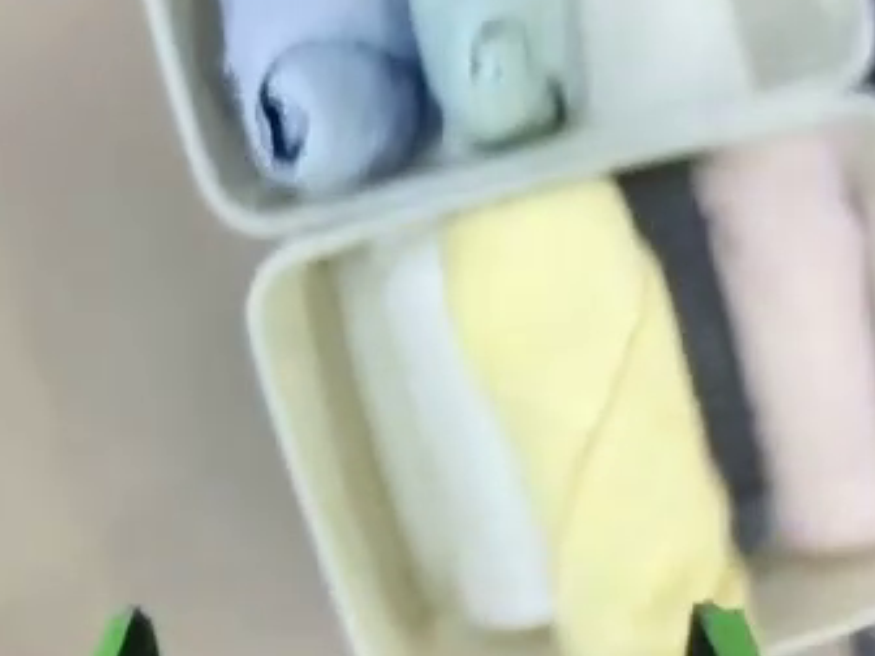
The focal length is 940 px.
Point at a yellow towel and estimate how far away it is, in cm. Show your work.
Position in the image: (561, 303)
Edge pixels: (521, 468), (699, 410)
Apparent span = sqrt((699 - 521)^2 + (468 - 410)^2) = 187 px
Physical span: about 7.7 cm
Distance = focal length * physical span / apparent span = 940 * 7.7 / 187 = 38.7 cm
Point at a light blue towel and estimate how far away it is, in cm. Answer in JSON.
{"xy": [316, 29], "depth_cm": 30.3}
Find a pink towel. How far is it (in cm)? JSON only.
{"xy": [792, 251], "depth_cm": 40.3}
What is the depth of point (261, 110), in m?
0.298
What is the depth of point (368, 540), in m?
0.423
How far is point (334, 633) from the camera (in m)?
0.520
